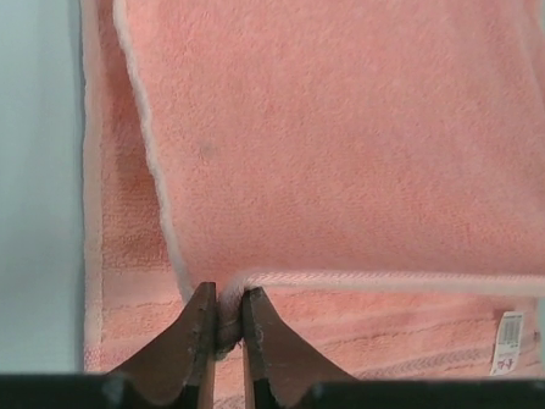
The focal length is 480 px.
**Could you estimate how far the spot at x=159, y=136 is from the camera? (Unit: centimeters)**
20.0

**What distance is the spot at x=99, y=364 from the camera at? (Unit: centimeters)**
17.4

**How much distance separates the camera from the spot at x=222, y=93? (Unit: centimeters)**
21.8

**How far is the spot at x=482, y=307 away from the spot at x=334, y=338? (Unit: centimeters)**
12.5

